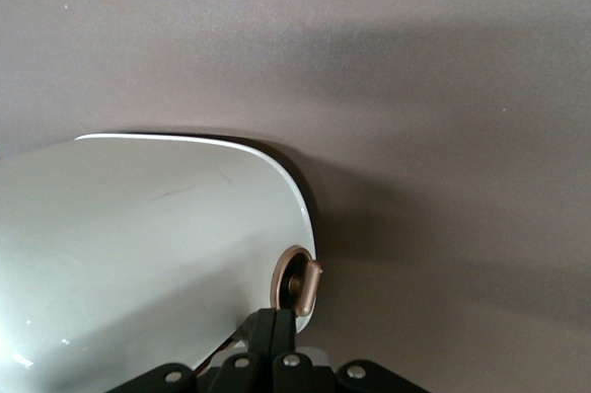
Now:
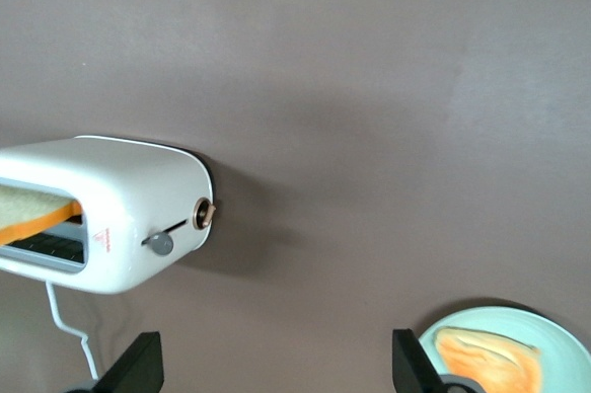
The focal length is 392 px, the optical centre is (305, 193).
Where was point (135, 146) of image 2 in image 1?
[148, 146]
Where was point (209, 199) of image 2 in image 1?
[307, 246]
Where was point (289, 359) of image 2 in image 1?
out of view
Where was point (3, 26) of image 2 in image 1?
out of view
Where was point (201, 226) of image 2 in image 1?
[293, 312]
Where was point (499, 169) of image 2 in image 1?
out of view
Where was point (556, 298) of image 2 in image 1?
out of view
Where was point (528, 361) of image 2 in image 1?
out of view
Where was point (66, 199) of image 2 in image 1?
out of view
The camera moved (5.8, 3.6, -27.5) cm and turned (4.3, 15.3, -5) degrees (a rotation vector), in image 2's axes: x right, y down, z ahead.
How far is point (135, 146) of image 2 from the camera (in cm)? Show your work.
Match in image 1: (148, 146)
Lens distortion: small
Corrected for the turn = (148, 146) rotated by (-4.3, -15.3, 5) degrees = (15, 150)
Disparity in x = 15 - 135 = -120 px
Pixels from centre = 15 - 305 = -290 px
Depth = (focal length * move right - pixels from centre * move ahead) / disparity = (392 * 5.8 - (-290) * (-27.5)) / (-120) = (2273.6 - 7975) / (-120) = -5701.4 / (-120) = 47.5 cm
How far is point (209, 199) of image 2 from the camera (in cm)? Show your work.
Match in image 1: (307, 246)
Lens distortion: small
Corrected for the turn = (307, 246) rotated by (-4.3, -15.3, 5) degrees = (193, 274)
Disparity in y = 274 - 199 = 75 px
Pixels from centre = 274 - 193 = 81 px
Depth = (focal length * move down - pixels from centre * move ahead) / disparity = (392 * 3.6 - 81 * (-27.5)) / 75 = (1411.2 - (-2227.5)) / 75 = 3638.7 / 75 = 48.5 cm
